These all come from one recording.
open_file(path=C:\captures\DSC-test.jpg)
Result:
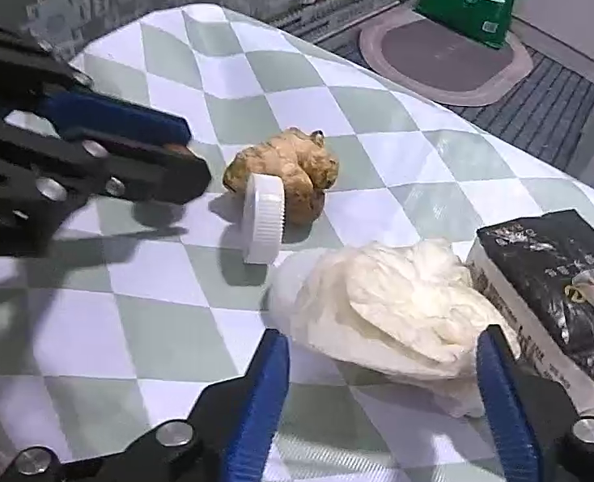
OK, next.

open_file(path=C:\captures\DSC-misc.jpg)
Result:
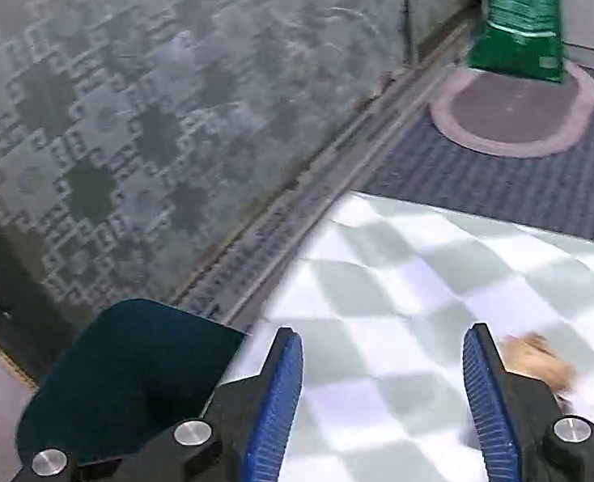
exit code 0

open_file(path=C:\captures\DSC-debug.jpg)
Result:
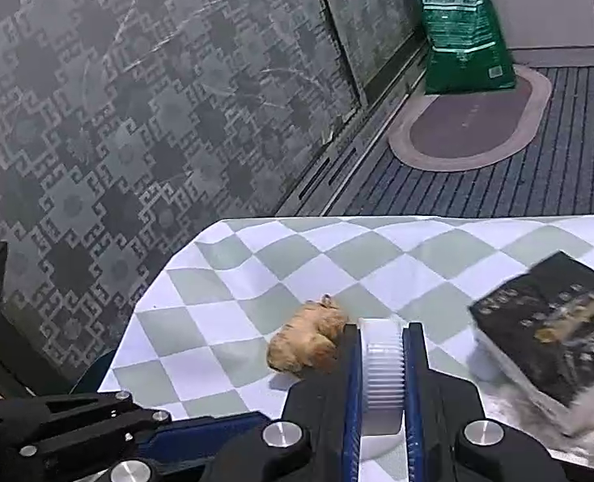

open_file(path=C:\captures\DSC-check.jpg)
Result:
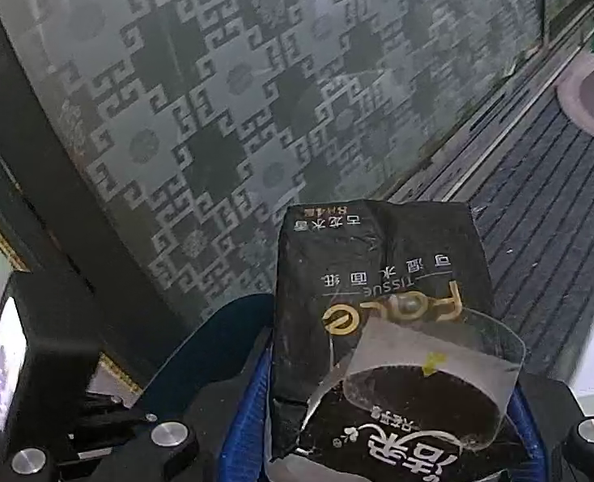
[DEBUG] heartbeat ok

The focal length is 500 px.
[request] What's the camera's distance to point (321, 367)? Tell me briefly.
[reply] It's 0.103 m away.
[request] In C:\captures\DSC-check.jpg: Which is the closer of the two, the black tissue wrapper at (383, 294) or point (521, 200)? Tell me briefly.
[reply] That would be the black tissue wrapper at (383, 294).
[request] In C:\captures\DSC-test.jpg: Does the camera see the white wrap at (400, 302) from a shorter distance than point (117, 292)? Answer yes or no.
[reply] yes
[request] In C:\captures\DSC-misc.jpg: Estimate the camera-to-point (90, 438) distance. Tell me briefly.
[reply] Around 0.492 m.
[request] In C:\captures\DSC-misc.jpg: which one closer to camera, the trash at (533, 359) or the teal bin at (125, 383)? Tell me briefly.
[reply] The trash is closer to the camera.
